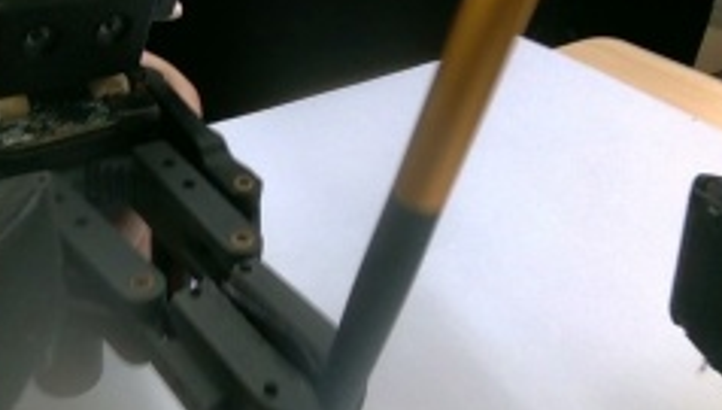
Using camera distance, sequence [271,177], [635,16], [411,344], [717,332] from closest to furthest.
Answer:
[717,332]
[411,344]
[271,177]
[635,16]

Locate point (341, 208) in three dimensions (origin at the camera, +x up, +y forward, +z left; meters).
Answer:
(-0.001, 0.417, 0.013)

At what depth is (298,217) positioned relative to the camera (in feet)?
1.357

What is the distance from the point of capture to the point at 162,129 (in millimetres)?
180

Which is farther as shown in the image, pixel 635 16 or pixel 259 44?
pixel 635 16

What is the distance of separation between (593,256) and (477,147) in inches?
5.01

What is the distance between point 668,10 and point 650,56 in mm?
716

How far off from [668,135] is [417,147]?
1.401 feet

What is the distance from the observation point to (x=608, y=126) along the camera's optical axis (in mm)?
473

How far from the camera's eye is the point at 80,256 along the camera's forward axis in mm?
136

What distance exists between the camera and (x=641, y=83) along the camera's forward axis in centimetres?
56.4

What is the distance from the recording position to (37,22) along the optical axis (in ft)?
0.467

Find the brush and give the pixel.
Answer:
[453, 116]

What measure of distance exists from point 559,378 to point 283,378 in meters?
0.214

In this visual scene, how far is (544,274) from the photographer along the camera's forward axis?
35.8cm

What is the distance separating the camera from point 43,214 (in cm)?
7.4

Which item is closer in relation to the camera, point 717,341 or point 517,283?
point 717,341

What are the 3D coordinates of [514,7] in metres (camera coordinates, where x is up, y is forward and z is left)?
(0.021, 0.070, -0.016)
